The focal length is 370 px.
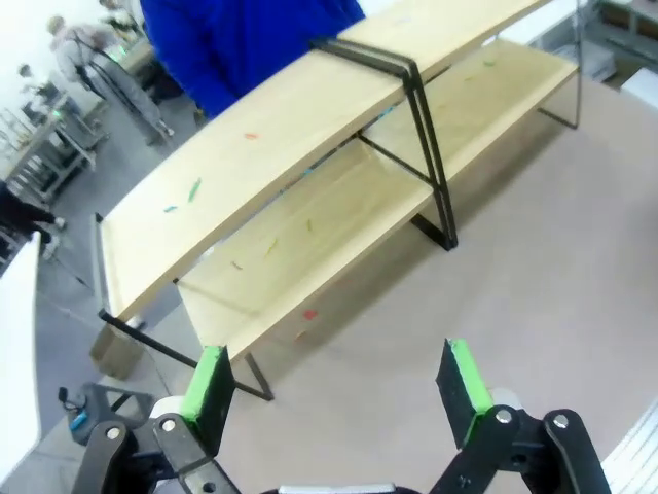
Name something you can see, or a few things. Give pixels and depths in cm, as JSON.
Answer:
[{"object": "shelves", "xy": [308, 135], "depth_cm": 36.8}]

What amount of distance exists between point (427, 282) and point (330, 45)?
39.7cm

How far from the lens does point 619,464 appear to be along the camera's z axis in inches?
13.52

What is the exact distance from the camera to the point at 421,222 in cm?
67.2

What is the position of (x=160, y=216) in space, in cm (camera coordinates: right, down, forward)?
(-19.2, -4.2, 39.4)

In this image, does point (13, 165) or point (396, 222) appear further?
point (13, 165)

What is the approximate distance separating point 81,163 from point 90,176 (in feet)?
2.22

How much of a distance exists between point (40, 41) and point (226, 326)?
452.1 centimetres

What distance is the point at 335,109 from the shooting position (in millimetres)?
376

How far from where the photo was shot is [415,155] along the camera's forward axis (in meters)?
0.54

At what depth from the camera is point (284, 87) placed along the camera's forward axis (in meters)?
0.44

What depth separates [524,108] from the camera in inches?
20.12

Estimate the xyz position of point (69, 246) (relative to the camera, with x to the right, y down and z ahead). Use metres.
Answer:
(-2.430, -0.063, 2.893)

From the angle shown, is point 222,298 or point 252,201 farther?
point 222,298

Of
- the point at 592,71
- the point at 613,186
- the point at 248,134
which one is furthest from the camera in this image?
the point at 592,71

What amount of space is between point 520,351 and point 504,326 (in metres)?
0.05

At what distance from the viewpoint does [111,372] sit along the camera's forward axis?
1.80 metres

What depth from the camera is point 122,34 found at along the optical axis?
277.2 cm
